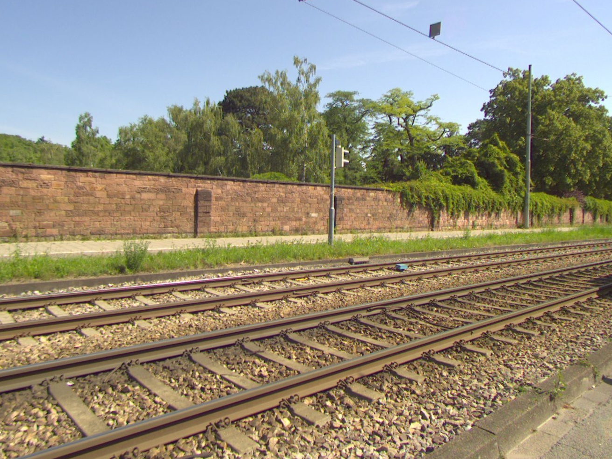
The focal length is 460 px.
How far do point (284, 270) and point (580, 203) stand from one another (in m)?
44.2

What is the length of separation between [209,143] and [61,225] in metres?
35.1

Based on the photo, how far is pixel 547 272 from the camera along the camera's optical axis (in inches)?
440

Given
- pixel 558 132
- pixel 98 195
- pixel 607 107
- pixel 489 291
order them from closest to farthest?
pixel 489 291 → pixel 98 195 → pixel 558 132 → pixel 607 107

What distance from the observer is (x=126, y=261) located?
27.9 ft

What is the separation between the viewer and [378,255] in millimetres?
13012

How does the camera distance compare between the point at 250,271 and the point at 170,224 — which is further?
the point at 170,224

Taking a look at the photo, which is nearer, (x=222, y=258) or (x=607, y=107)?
(x=222, y=258)

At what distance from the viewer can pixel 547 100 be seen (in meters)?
49.5

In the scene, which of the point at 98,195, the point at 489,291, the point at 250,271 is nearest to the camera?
the point at 489,291

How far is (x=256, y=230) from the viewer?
57.3 ft

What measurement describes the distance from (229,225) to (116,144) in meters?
56.6

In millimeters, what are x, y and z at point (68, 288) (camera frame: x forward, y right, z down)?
(7387, -3882, 927)

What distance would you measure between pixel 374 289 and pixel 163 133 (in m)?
58.7

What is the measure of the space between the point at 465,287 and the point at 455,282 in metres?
1.28

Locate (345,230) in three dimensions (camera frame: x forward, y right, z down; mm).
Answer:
(20930, 1758, 27)

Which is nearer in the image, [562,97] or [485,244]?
[485,244]

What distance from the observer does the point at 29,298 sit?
20.7 ft

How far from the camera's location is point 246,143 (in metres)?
48.7

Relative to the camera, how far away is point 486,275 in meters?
11.0

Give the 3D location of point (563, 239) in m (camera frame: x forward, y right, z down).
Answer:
(22.94, 12.23, 0.45)

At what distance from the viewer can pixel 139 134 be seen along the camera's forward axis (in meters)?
60.3

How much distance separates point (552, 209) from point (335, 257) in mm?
34093
